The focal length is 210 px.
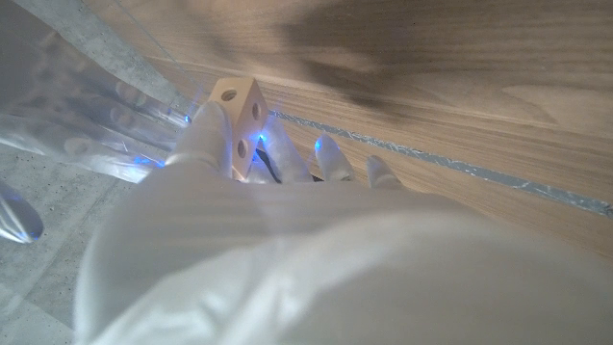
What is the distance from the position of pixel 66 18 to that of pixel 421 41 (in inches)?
29.55

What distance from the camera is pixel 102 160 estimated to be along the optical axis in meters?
0.156

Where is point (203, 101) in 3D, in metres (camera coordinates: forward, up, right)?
(0.598, 0.181, -0.289)

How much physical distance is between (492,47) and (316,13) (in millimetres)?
117

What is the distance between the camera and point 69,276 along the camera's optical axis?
0.614 meters

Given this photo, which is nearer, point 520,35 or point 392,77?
point 520,35

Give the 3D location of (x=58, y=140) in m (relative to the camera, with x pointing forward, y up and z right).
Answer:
(0.150, 0.021, -0.178)

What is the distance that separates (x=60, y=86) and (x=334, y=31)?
222mm

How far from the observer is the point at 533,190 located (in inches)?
7.61

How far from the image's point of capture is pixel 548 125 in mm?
142

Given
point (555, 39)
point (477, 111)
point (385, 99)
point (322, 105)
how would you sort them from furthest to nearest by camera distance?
point (322, 105)
point (385, 99)
point (477, 111)
point (555, 39)

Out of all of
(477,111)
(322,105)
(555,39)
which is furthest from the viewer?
(322,105)

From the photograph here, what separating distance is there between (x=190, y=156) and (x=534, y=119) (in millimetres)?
204

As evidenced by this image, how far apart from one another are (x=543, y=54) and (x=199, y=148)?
173mm

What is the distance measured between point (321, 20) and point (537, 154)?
0.612 ft

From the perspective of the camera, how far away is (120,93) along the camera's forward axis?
0.650ft

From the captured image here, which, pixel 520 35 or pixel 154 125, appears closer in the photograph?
pixel 520 35

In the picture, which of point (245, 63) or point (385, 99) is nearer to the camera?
point (385, 99)

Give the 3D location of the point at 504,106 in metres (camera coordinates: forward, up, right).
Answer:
(0.147, 0.040, 0.132)

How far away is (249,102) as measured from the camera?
0.443ft

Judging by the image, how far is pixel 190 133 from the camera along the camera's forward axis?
0.303ft

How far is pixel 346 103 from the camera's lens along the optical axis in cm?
24.1

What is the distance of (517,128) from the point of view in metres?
0.155
